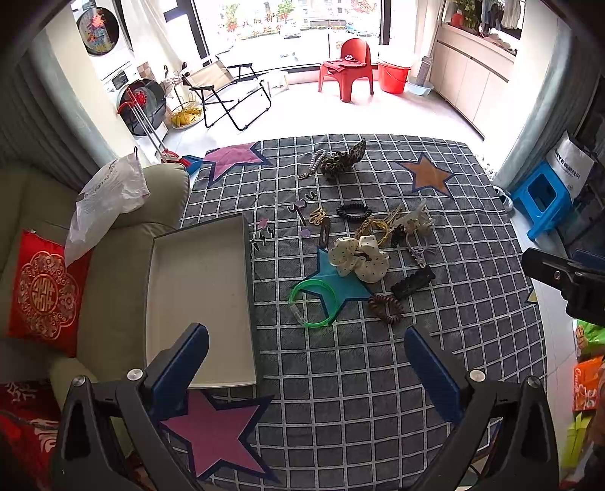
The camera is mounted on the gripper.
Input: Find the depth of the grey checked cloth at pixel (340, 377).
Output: around 31.1 centimeters
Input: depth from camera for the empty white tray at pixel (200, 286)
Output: around 39.1 centimeters
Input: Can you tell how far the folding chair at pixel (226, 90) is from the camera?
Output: around 148.2 centimeters
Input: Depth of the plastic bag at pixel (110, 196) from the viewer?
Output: around 54.6 centimeters
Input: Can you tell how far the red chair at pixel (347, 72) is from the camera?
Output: around 142.3 centimeters
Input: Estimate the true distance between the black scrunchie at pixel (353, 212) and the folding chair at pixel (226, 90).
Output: around 182.4 centimeters
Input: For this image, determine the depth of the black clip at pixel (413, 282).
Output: around 35.9 centimeters
